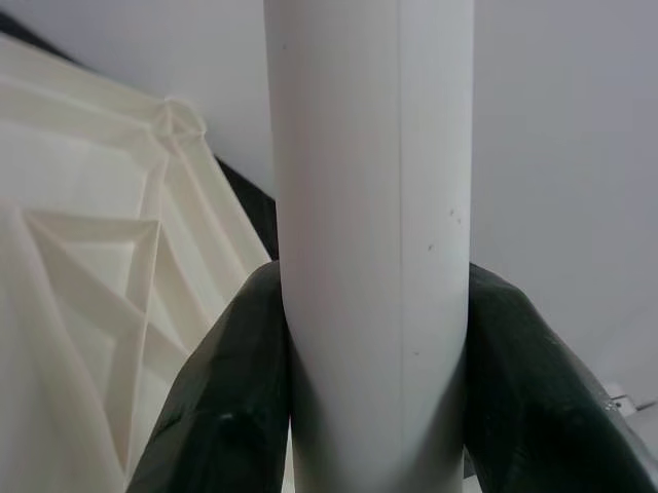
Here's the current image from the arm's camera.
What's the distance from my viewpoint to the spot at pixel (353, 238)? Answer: ~6.1 centimeters.
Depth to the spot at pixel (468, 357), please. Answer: ~6.9 centimeters.
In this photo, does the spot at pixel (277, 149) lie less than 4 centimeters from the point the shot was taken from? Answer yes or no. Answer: No.
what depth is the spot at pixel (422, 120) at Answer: ~6.1 centimeters.
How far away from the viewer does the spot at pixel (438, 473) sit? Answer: ~6.7 centimeters.
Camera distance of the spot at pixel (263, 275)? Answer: ~7.9 centimeters.
